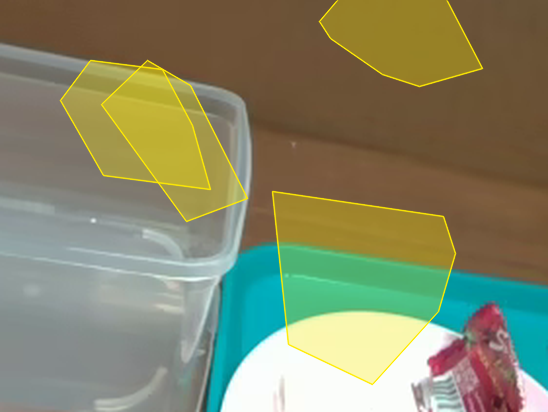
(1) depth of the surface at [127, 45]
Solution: Approximately 593 millimetres.
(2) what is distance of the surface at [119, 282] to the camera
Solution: 233 millimetres, roughly.
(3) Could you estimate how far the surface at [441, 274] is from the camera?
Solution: Its depth is about 424 millimetres.
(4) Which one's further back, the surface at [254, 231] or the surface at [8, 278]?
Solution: The surface at [254, 231] lies farther out.
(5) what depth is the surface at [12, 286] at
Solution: Somewhere near 235 millimetres.
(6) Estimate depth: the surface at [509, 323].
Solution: Depth: 413 millimetres.
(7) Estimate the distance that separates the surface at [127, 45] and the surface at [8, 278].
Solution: ~400 millimetres
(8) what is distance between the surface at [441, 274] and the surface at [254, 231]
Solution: I get 134 millimetres.
